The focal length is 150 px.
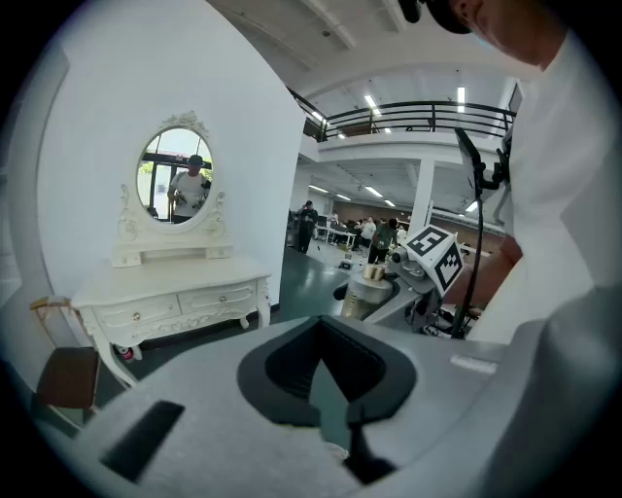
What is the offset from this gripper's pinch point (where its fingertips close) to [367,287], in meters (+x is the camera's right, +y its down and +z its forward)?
(0.064, -0.002, 0.072)

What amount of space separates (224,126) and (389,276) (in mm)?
1206

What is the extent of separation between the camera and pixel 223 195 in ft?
2.857

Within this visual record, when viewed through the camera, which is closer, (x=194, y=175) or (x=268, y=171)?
(x=194, y=175)

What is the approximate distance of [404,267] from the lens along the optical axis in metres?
0.204

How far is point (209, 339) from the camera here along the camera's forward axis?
103.4 centimetres

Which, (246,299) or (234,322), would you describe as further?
(234,322)

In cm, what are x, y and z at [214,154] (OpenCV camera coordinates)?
(-62.9, -59.9, 73.5)

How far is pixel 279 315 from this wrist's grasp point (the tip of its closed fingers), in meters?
1.678

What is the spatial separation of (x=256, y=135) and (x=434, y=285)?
1.307 m

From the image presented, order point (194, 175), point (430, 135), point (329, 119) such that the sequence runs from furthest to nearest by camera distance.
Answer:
point (329, 119) → point (430, 135) → point (194, 175)

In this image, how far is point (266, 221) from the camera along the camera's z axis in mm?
1223

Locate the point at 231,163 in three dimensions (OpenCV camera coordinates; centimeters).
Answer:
(-55.8, -57.9, 85.1)

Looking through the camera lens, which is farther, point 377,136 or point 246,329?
point 377,136

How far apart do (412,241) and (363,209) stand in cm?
551.4

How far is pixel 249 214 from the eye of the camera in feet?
3.531

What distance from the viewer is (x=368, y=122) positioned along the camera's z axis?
2.305 meters

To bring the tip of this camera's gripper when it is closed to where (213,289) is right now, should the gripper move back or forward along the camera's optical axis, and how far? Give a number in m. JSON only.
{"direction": "forward", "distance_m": 0.497}

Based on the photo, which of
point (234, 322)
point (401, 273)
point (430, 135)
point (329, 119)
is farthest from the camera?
point (329, 119)

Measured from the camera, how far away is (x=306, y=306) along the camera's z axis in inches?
72.19

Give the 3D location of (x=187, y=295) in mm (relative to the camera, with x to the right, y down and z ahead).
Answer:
(-565, 211, 523)

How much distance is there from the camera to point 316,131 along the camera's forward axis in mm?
2768

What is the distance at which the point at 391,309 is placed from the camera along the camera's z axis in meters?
0.165

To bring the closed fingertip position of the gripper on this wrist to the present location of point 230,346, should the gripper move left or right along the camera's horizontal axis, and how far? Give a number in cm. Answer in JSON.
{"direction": "left", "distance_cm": 5.1}

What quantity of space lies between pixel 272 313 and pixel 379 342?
173.6 centimetres

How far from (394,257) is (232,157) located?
1.121 m

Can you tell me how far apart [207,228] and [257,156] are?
2.112ft
